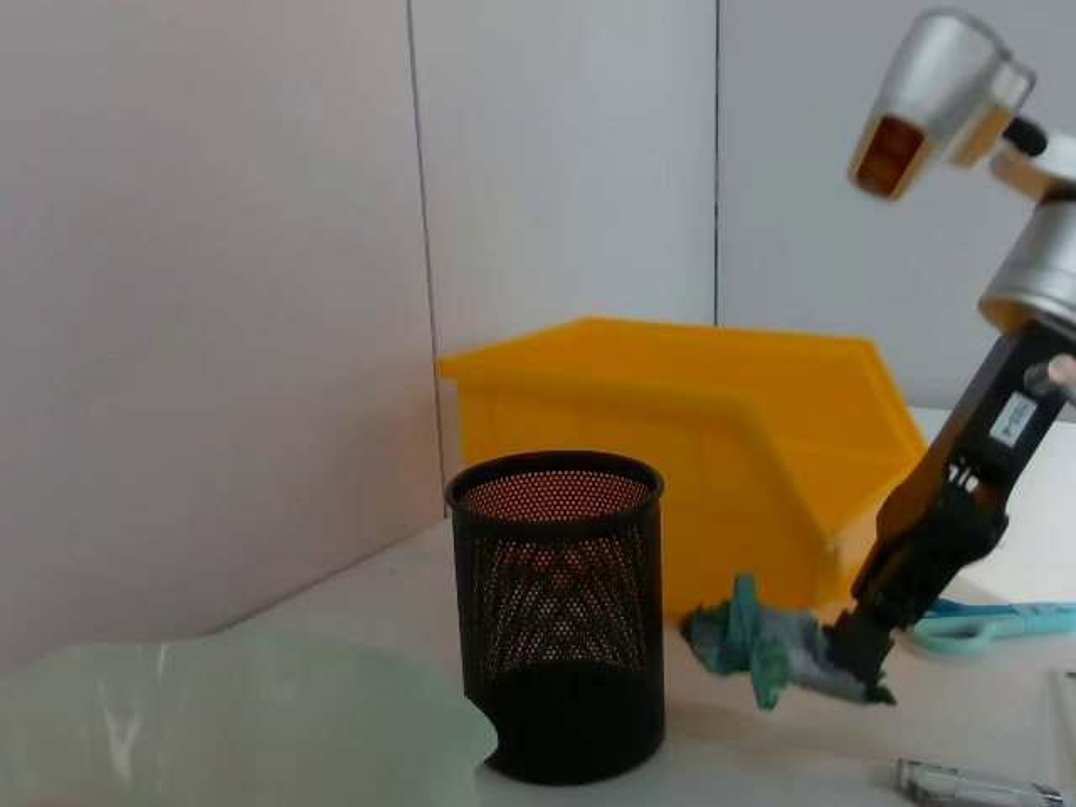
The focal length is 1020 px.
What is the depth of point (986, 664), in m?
0.45
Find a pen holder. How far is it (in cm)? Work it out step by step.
Location: (557, 614)
Opposite edges: (459, 618), (660, 617)
Span in the image = sqrt((660 - 459)^2 + (618 - 617)^2) = 201 px
Real span: about 7.6 cm
Depth = focal length * real span / span in the image = 1020 * 7.6 / 201 = 38.6 cm
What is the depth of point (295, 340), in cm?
53.1
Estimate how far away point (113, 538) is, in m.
0.46
